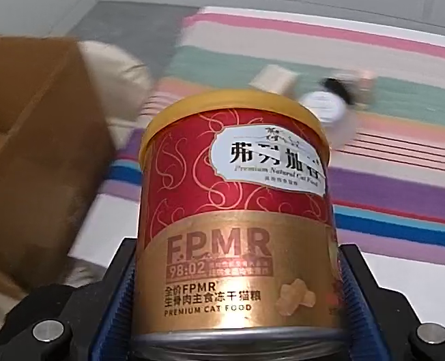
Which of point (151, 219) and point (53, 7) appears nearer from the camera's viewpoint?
point (151, 219)

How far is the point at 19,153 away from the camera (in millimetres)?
397

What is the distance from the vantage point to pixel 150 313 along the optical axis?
3.45 inches

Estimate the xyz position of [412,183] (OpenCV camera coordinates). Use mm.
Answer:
(244, 7, 502)

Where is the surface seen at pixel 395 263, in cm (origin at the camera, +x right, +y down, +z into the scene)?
(19.5, 9.8, 44.5)

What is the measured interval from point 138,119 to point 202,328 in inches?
21.91

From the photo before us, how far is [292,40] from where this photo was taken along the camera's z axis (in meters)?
0.689

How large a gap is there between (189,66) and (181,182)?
0.603 metres

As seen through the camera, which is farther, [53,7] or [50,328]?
[53,7]

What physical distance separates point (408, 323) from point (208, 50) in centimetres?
66.6

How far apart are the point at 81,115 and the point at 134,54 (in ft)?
3.365

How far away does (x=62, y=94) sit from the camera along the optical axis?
1.479 feet

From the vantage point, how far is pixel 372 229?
474 millimetres

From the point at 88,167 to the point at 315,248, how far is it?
0.491 m

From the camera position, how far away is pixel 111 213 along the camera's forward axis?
0.522 metres

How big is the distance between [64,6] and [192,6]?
52.9 centimetres

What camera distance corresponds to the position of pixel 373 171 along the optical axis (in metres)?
0.520

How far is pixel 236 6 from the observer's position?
1517mm

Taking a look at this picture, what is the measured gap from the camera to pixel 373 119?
0.568m

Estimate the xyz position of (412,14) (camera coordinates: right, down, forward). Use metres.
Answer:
(0.657, -0.566, 1.269)

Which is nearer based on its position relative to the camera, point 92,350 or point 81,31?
point 92,350

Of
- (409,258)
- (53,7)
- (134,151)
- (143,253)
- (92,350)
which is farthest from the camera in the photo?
(53,7)

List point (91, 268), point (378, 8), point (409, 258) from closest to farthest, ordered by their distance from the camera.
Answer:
point (409, 258), point (91, 268), point (378, 8)
